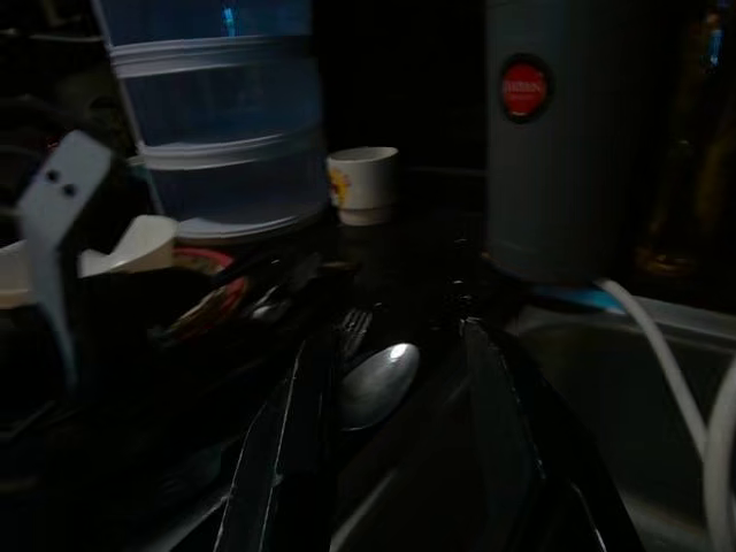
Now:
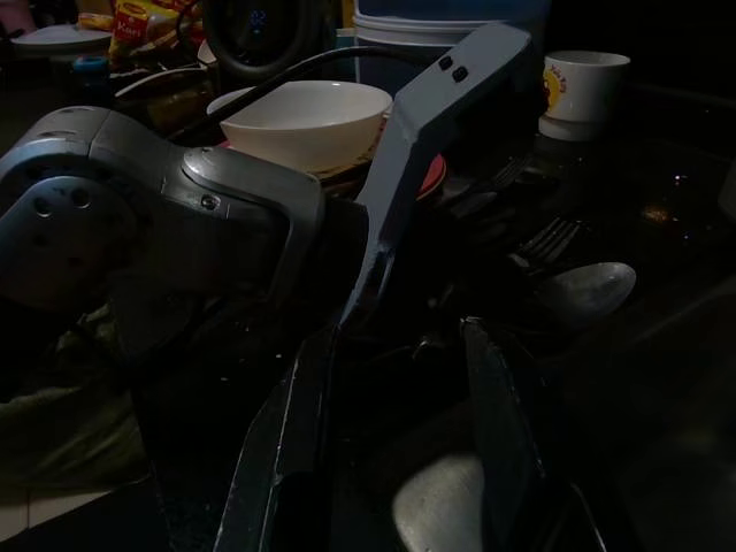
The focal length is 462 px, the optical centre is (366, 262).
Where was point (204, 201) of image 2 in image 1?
out of view
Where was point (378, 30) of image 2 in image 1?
[166, 158]
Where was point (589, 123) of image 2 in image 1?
[379, 208]
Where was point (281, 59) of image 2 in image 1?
hidden
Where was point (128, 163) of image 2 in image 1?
out of view
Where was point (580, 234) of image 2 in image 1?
[377, 317]
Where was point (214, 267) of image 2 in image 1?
out of view
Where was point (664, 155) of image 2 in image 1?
[446, 223]
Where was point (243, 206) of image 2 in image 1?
out of view
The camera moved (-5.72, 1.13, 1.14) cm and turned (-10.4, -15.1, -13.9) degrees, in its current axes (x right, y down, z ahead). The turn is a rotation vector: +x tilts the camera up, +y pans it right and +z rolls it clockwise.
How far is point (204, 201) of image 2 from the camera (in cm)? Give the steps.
Same point in image 1: out of view, so can't triangulate
Depth by eye ≈ 16.6 cm
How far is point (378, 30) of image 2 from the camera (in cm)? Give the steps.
Same point in image 1: (166, 158)
Lens distortion: small
Without the rotation = (166, 158) rotated by (10.4, 15.1, 13.9) degrees = (329, 45)
Parallax in x = 329 - 378 = -49 px
Pixels from centre = 329 - 366 = -37 px
Depth = (focal length * move right - pixels from centre * move ahead) / parallax = (462 * (-5.72) - (-37) * 1.14) / (-49) = (-2642.64 - (-42.18)) / (-49) = -2600.46 / (-49) = 53.1 cm
